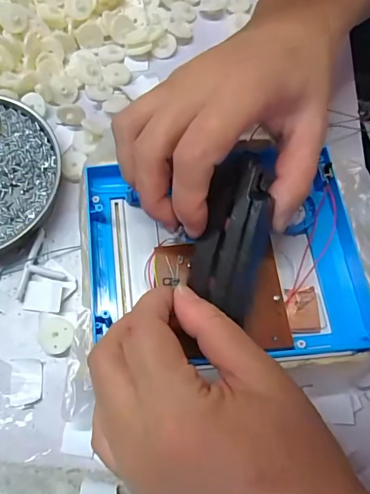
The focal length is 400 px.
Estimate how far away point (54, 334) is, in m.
0.26
